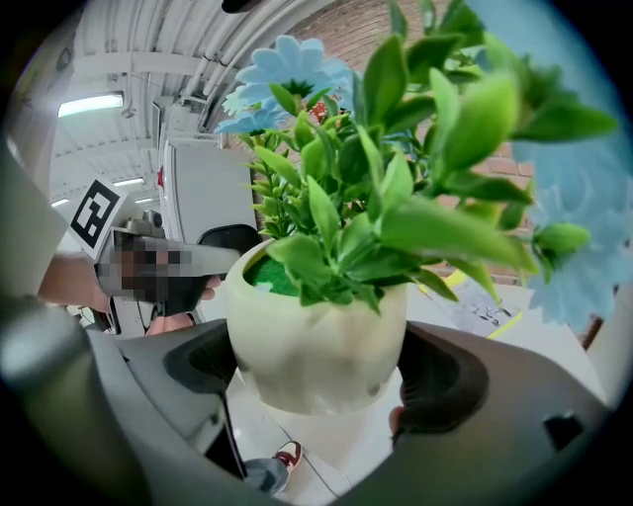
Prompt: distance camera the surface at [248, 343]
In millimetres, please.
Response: 62 millimetres.

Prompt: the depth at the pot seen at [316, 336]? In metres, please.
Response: 0.054 metres.

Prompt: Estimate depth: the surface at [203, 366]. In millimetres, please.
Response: 54 millimetres.

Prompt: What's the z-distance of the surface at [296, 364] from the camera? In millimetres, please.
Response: 55 millimetres.

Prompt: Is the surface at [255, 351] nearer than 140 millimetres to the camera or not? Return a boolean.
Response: True

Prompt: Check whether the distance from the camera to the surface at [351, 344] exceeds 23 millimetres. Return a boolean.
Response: True

